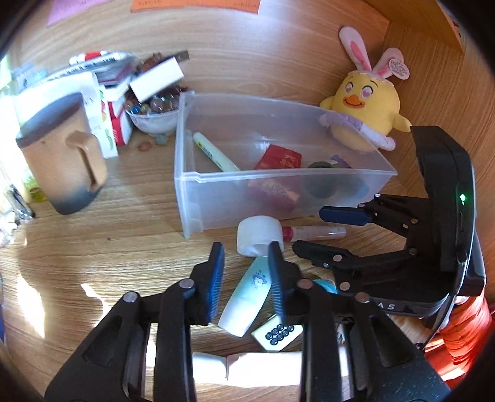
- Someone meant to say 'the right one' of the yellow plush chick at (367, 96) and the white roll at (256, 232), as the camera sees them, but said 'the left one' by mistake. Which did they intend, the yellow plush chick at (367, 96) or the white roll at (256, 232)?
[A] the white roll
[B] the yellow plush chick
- [B]
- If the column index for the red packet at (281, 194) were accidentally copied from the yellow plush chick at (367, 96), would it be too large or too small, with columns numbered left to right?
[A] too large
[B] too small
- [A]
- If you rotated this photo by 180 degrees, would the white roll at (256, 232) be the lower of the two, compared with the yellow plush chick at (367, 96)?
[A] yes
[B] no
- [B]
